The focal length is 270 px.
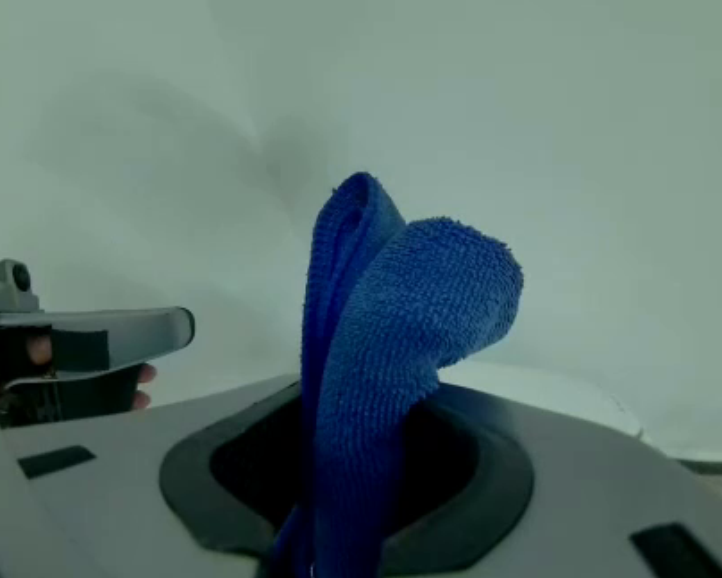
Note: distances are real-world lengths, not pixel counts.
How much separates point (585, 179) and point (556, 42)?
170mm

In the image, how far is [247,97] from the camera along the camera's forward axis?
491 mm

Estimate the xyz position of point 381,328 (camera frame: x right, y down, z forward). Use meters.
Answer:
(0.006, 0.012, 0.079)

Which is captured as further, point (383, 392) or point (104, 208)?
point (104, 208)

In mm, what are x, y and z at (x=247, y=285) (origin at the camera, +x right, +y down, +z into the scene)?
(-263, -4, 598)

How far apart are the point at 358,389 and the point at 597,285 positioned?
43.3 centimetres

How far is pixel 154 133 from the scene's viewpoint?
37.5 centimetres

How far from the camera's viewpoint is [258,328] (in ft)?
2.09

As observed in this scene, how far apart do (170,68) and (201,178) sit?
242 millimetres

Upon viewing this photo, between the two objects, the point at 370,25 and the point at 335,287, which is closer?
the point at 335,287

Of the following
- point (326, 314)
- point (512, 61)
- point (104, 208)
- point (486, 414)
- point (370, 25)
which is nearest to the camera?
point (486, 414)

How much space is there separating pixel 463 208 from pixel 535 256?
0.13 meters

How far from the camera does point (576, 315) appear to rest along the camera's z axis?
0.37 meters

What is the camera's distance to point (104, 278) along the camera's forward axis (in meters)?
0.36

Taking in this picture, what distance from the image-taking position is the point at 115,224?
0.36 meters

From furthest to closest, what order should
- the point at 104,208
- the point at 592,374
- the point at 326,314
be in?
1. the point at 592,374
2. the point at 104,208
3. the point at 326,314

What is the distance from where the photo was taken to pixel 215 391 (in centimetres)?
56.8

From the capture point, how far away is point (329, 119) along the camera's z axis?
42.2 centimetres

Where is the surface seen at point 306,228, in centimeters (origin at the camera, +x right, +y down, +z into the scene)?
(-13.6, -15.0, 64.8)

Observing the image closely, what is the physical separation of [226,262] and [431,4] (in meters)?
0.59

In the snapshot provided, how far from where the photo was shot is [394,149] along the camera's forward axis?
0.39 metres

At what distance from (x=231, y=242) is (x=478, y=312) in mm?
580
